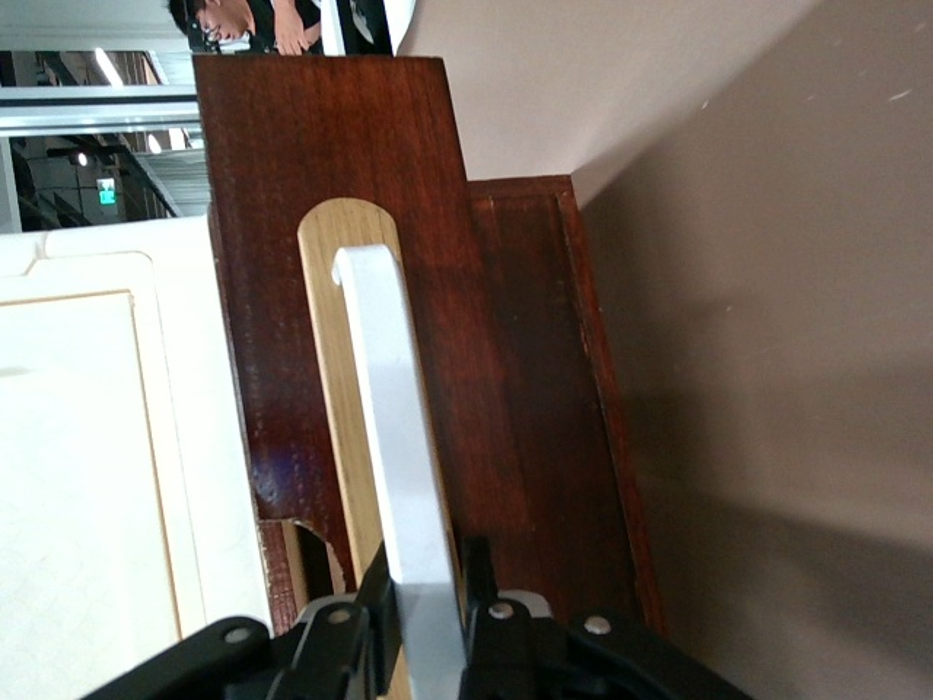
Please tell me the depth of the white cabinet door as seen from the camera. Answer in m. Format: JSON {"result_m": 0.266}
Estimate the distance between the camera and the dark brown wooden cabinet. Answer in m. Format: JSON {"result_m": 0.314}
